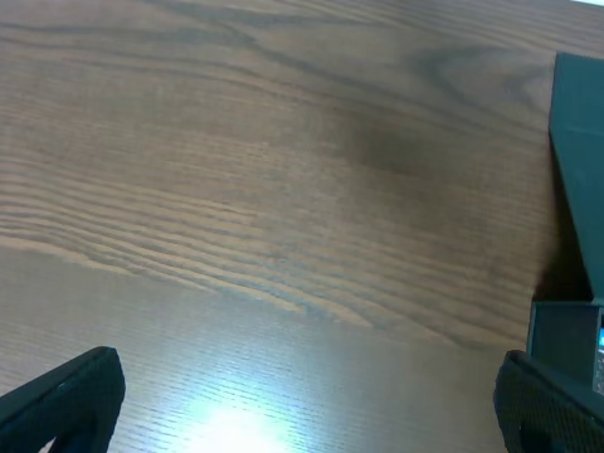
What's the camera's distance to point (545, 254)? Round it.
Roughly 36 cm from the viewpoint.
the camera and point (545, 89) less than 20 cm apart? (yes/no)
no
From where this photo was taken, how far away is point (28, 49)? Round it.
Maybe 41 cm.
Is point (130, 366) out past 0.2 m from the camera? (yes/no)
yes
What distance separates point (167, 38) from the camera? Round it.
I'd estimate 41 cm.
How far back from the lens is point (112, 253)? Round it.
About 37 cm from the camera.
